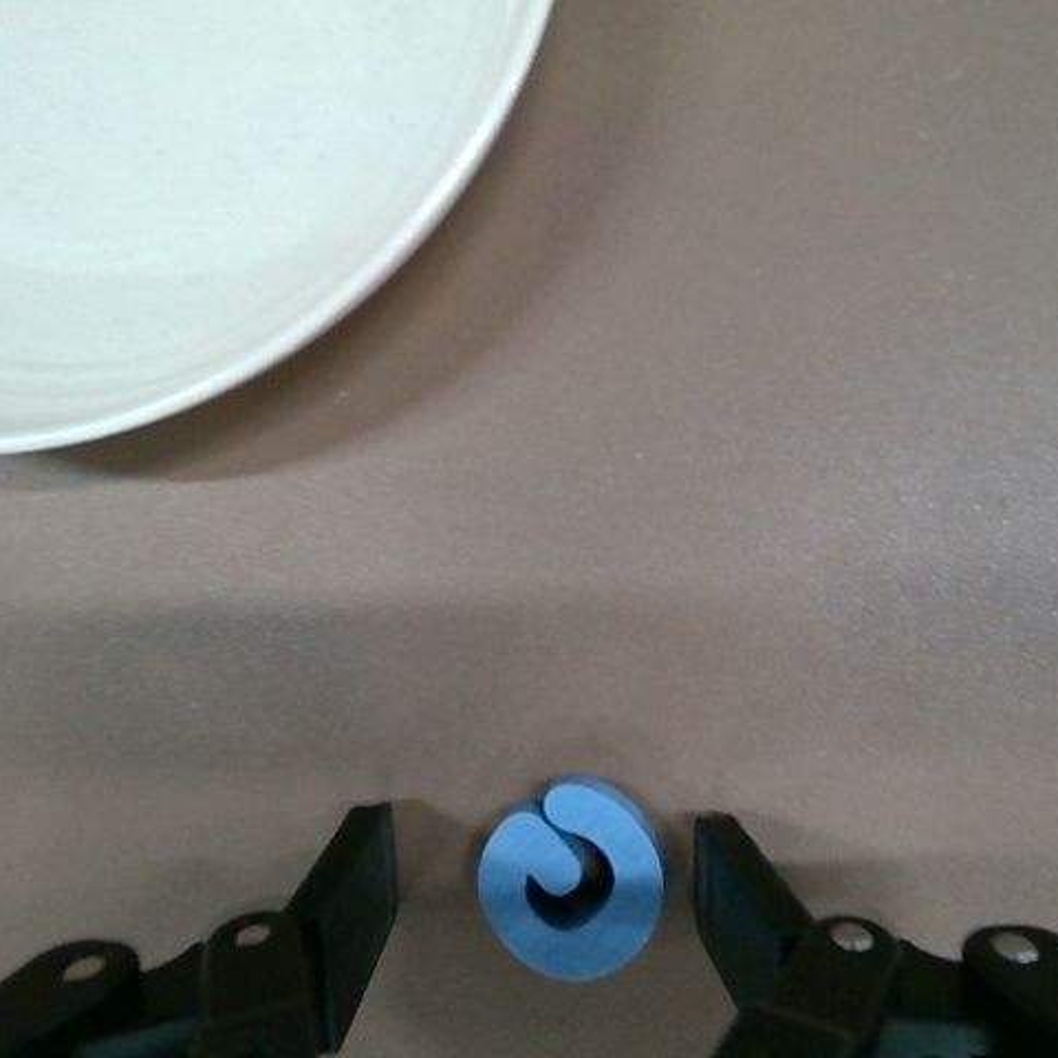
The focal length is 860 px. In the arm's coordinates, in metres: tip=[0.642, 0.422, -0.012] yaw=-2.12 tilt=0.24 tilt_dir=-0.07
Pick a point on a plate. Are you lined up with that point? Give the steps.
Plate: at (148, 192)
Spot straight below the gripper: (546, 843)
Error right in the picture ≈ -0.076 m
Error up in the picture ≈ 0.128 m
Picture right, in the arm's axes = (cos(yaw), sin(yaw)) = (cos(-2.12), sin(-2.12)) = (-0.522, -0.853)
Picture up, in the arm's axes = (-sin(yaw), cos(yaw)) = (0.853, -0.522)
Move = error right × picture right + error up × picture up = -0.076 × (-0.522, -0.853) + 0.128 × (0.853, -0.522) = (0.149, -0.002) m
New position = tip + move = (0.642, 0.422) + (0.149, -0.002) = (0.791, 0.420) m
Length of the move = √(0.149² + (-0.002)²) = 0.149 m
Lined up (within 0.02 m)? 0.149 ≥ 0.02, so no
